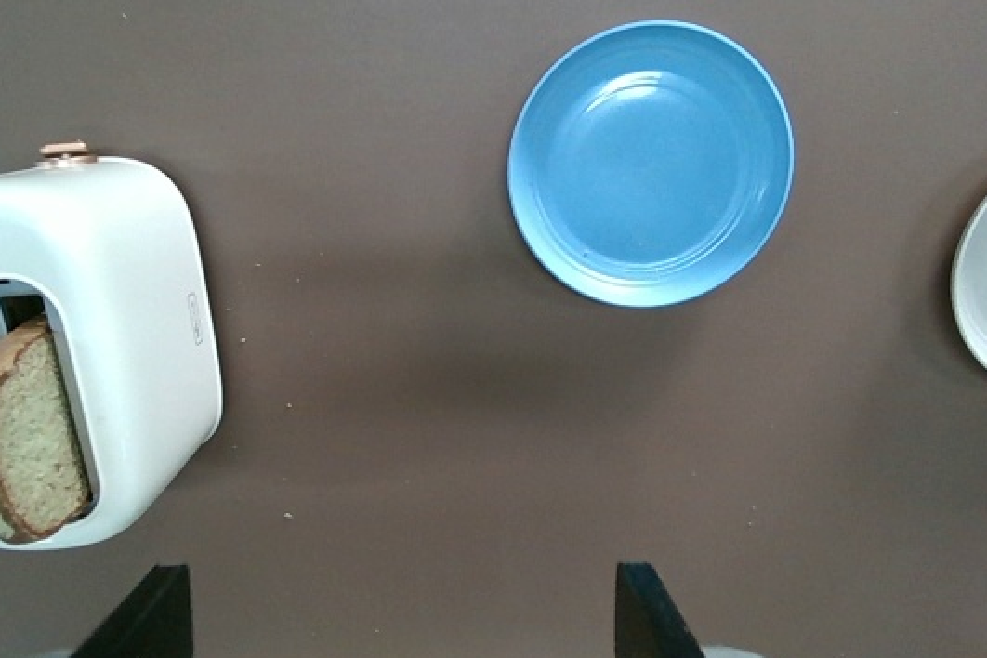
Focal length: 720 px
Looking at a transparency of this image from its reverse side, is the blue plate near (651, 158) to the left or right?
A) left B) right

A)

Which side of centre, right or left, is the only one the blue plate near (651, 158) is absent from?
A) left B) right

A)

